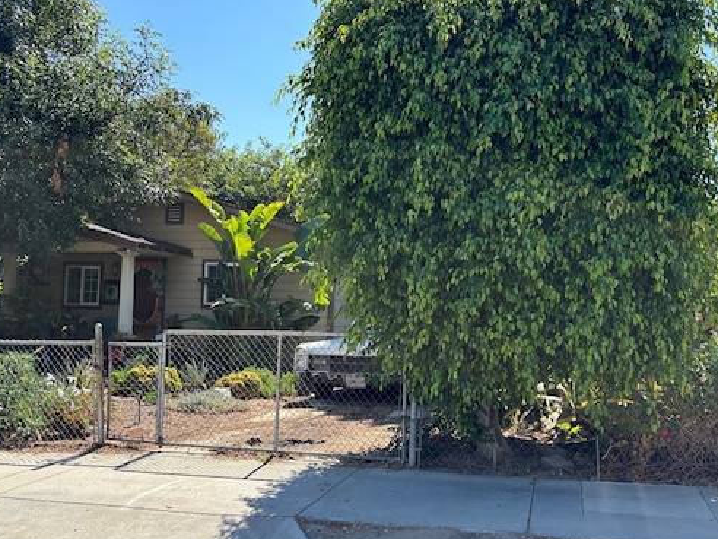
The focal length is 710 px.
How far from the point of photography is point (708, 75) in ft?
21.1

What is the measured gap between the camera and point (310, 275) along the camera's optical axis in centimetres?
766

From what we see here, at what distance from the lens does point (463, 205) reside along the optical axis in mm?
6295

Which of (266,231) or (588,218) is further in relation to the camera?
(266,231)

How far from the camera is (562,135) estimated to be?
6270 millimetres

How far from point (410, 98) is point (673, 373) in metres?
3.44

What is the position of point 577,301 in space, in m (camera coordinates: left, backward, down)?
(-1.92, -6.21, 0.28)

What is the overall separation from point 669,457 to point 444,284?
9.86 ft

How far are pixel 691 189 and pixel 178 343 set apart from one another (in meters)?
11.4

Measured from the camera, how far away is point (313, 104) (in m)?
7.14

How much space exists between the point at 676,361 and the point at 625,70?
2.65 metres

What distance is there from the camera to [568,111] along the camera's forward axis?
6.32 metres

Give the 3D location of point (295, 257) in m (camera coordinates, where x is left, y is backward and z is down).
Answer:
(1.39, -15.61, -0.26)

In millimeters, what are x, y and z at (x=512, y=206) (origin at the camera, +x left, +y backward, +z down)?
(-1326, -6081, -540)

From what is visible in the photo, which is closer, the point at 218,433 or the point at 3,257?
the point at 218,433

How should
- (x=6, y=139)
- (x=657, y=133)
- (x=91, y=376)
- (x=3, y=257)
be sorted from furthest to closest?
(x=3, y=257)
(x=6, y=139)
(x=91, y=376)
(x=657, y=133)

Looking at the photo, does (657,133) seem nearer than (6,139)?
Yes

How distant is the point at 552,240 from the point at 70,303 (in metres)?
16.1

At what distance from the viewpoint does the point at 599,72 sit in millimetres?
6258

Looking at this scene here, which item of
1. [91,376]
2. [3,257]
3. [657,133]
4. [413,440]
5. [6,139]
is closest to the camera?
[657,133]

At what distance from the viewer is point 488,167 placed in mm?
6437

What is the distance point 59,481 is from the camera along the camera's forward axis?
24.2 ft

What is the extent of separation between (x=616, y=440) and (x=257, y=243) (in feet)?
34.0
